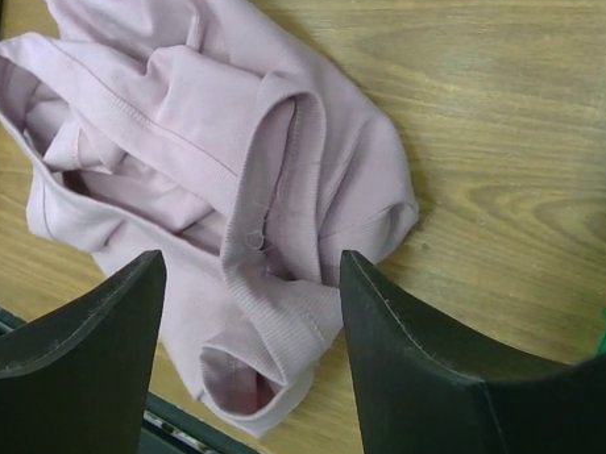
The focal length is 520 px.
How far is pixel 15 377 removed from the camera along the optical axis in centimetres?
6.4

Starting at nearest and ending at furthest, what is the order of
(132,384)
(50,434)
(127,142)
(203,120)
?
1. (50,434)
2. (132,384)
3. (203,120)
4. (127,142)

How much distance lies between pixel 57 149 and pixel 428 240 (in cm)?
23.1

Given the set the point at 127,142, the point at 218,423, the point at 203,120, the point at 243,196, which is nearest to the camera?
the point at 243,196

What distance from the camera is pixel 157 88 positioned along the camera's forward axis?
0.966ft

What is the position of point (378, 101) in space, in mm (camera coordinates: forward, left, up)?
(273, -40, 66)

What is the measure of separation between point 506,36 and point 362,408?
0.652ft

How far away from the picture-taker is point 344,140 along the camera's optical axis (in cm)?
25.0

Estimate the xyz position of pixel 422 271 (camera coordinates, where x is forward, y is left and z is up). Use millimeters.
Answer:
(273, -61, -23)

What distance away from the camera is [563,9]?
23.2 centimetres

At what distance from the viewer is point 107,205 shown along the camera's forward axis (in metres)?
0.30

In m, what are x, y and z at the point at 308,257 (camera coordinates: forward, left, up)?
(0.248, -0.002, -0.014)

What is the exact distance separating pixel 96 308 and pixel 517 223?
208 millimetres

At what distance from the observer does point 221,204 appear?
0.28m

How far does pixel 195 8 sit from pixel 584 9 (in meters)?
0.19

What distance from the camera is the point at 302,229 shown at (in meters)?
0.25

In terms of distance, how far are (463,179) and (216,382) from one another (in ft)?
0.54

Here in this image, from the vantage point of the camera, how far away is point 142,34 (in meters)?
0.29

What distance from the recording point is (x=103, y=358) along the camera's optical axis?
3.79 inches

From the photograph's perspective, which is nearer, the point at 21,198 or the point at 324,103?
the point at 324,103

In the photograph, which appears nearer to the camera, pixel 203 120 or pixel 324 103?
pixel 324 103

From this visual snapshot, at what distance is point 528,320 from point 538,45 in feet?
0.42

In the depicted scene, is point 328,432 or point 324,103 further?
point 328,432
